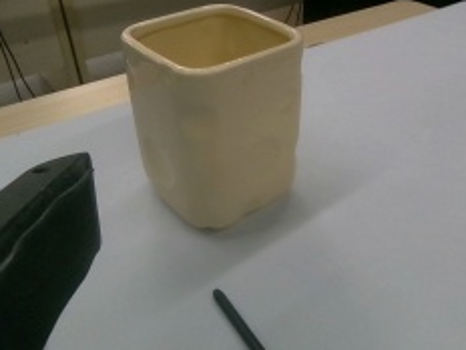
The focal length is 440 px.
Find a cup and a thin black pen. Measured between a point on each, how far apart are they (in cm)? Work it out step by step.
Cup: at (189, 75), depth ≈ 19.9 cm
Thin black pen: at (248, 334), depth ≈ 20.8 cm
Gap in the image plane ≈ 12.5 cm
Depth gap = 20.8 - 19.9 = 0.9 cm
Distance = √(gap in the image plane² + depth gap²) = √(12.5² + 0.9²) = 12.5 cm
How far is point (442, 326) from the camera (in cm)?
21.2
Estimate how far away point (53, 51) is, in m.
1.364
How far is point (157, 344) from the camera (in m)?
0.205
